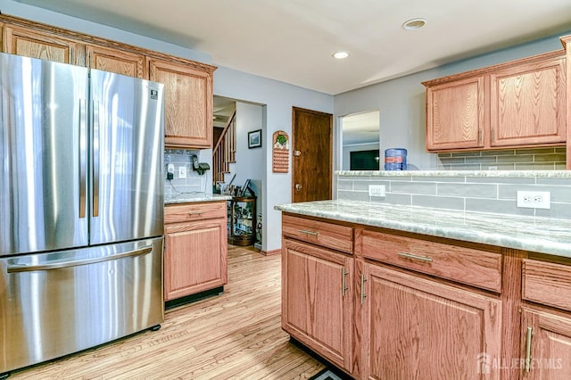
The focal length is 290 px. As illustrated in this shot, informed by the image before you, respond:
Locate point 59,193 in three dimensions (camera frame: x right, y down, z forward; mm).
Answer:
(-1357, 19, 1720)

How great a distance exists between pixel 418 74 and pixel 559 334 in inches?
146

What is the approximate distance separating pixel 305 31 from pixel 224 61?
1.19 m

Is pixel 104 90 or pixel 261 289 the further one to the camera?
pixel 261 289

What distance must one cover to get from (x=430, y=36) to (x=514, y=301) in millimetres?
2751

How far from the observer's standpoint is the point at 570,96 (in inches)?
94.0

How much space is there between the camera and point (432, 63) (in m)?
3.56

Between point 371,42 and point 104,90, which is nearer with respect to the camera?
point 104,90

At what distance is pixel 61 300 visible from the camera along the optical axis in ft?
5.71

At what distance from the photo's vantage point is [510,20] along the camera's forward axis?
2.53 m

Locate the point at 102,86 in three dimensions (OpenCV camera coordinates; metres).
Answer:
(-1.19, -0.67, 1.86)

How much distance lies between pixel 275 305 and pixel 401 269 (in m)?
1.58

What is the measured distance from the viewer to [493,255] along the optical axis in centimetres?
99

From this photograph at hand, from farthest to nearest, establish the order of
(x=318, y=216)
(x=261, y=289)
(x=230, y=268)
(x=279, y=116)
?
(x=279, y=116) > (x=230, y=268) > (x=261, y=289) > (x=318, y=216)

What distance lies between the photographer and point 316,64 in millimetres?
3586

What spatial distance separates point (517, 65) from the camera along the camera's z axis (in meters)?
2.75

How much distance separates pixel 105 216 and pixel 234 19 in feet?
6.32

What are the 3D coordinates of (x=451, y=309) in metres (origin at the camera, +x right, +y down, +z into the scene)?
(0.64, 0.46, 1.11)

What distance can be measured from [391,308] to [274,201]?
3.04m

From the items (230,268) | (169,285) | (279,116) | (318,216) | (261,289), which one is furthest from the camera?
(279,116)

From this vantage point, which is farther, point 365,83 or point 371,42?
point 365,83

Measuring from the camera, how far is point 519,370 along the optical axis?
0.95m

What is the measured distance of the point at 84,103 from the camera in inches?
70.4
